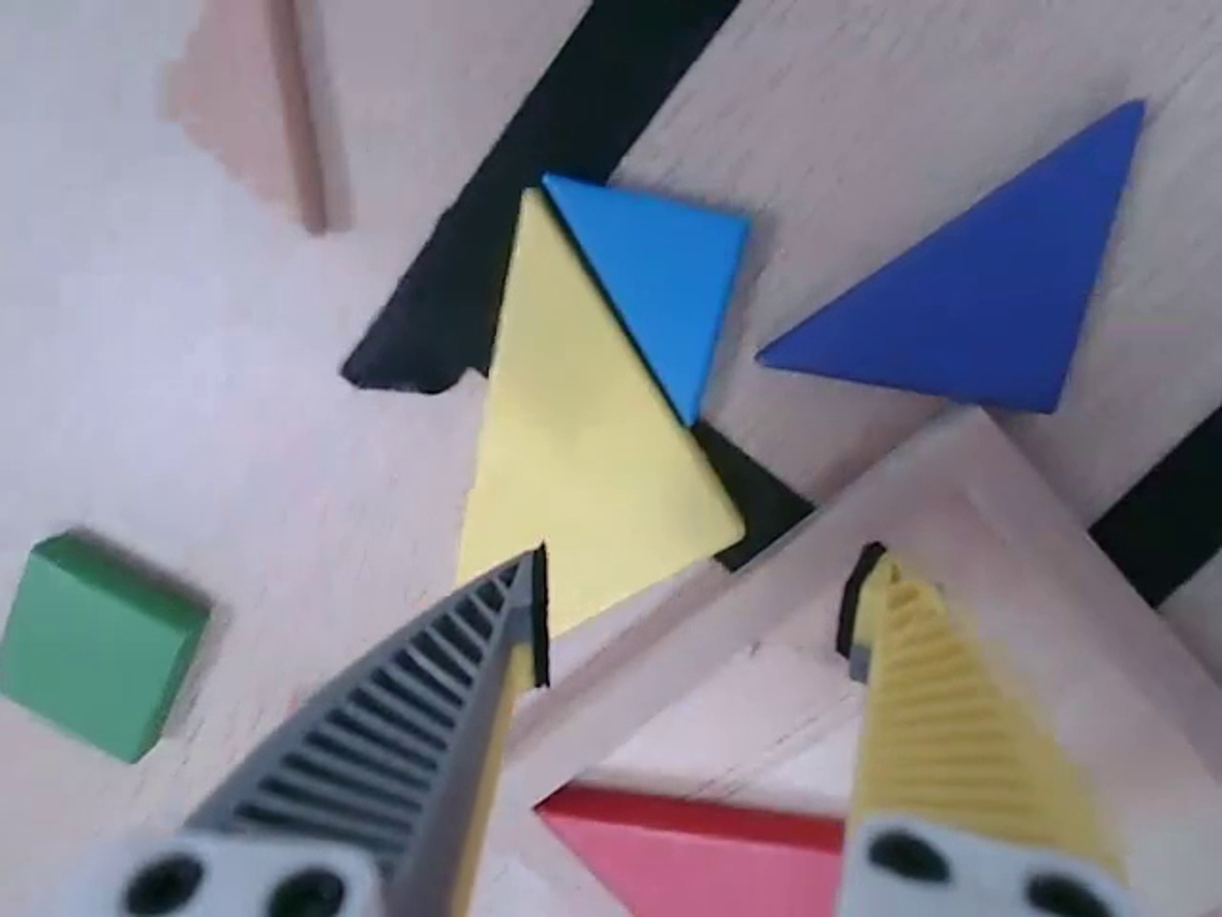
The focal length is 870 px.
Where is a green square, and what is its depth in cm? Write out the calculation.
Location: (98, 644)
Edges: (54, 725), (139, 556)
Apparent size = √((139 - 54)² + (725 - 556)²) = 189 px
Actual size ≈ 3.9 cm
Distance from the camera = focal length · actual size / apparent size = 870 · 3.9 / 189 = 18.0 cm
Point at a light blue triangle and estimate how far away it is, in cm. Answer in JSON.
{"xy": [661, 283], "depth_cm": 13.5}
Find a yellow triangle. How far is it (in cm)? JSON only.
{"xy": [575, 451], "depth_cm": 14.6}
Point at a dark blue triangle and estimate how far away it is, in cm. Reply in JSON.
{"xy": [990, 287], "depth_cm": 12.9}
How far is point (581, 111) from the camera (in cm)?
13.2
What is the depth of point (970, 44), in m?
0.123
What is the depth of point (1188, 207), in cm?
12.6
